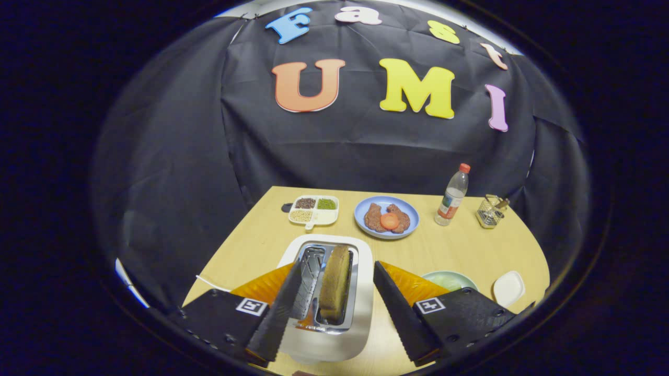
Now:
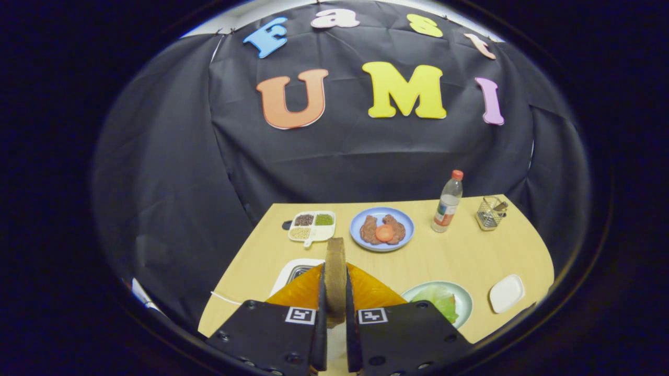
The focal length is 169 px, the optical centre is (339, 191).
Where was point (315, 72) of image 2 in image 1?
[332, 62]
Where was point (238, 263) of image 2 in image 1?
[230, 245]
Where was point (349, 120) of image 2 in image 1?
[360, 110]
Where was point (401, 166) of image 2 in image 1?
[406, 160]
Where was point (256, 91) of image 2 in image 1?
[271, 73]
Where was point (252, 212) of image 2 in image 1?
[248, 195]
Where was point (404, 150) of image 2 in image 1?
[410, 144]
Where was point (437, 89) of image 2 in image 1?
[448, 90]
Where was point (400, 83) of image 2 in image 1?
[413, 81]
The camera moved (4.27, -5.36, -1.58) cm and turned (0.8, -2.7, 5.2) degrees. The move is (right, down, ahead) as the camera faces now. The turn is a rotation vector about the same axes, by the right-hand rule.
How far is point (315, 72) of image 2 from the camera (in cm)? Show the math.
Same point in image 1: (332, 62)
Lens distortion: too large to triangulate
Depth by eye ≈ 54.4 cm
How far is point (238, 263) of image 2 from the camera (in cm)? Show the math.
Same point in image 1: (230, 245)
Lens distortion: too large to triangulate
Depth by eye ≈ 40.9 cm
